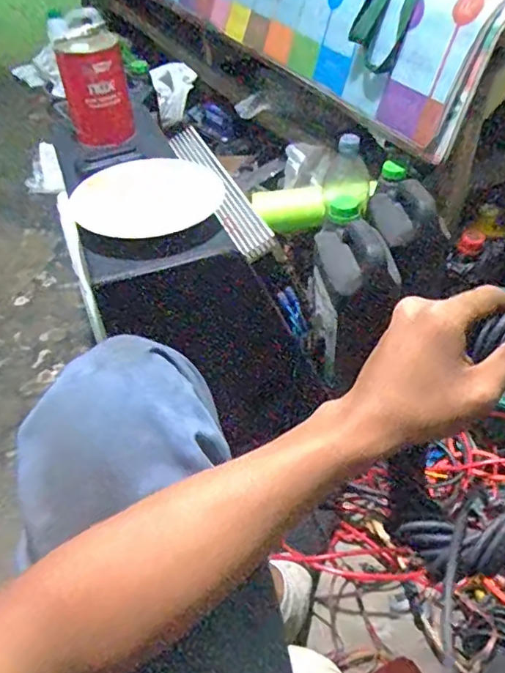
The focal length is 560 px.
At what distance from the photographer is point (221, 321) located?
78.8cm

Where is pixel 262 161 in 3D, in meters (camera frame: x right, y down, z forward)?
(0.025, -0.452, 1.439)

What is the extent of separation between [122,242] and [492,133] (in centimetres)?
65.9

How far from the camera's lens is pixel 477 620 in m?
0.686

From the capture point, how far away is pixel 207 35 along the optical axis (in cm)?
146.7

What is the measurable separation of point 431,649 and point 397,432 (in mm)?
507

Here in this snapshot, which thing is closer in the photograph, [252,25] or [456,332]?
[456,332]

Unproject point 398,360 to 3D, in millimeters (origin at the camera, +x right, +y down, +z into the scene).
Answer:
(91, 15, 348)

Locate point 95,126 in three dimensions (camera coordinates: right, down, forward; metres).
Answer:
(-0.256, -0.343, 0.910)

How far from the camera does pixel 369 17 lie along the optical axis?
2.982ft

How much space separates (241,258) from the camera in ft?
2.446

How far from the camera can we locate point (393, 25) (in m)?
0.882

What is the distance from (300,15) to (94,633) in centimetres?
115.4

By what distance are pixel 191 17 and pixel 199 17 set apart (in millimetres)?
48

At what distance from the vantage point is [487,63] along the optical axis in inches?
30.70

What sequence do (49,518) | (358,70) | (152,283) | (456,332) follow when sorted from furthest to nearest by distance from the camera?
(358,70), (152,283), (49,518), (456,332)

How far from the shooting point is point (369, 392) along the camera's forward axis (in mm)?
354

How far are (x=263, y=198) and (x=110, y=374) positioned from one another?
72.0 cm

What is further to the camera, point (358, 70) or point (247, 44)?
point (247, 44)

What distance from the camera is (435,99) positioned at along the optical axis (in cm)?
84.4

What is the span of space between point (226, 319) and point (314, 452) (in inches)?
18.17

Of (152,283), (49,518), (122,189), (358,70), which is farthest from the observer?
(358,70)

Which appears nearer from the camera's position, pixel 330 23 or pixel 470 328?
pixel 470 328
